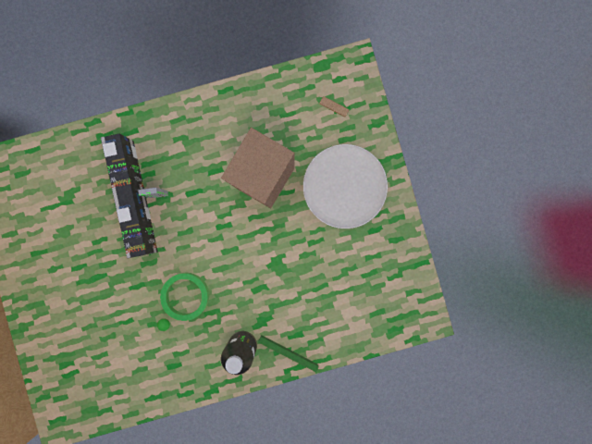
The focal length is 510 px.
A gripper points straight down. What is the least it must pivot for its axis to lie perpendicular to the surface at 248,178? 0 degrees
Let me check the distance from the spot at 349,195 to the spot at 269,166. 28.0 cm
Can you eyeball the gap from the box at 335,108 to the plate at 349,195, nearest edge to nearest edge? 6.2 cm
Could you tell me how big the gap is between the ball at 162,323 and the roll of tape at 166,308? 1.2 cm
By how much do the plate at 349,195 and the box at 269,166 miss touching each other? 2.6 cm
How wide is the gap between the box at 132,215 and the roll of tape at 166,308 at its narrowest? 6.2 cm
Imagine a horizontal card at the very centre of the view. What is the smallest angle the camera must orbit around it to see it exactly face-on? 1 degree
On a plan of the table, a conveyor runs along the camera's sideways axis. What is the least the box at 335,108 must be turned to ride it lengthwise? 28 degrees
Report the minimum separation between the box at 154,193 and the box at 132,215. 1.2 cm
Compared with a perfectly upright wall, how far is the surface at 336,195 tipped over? 90 degrees
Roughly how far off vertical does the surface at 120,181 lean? 90 degrees
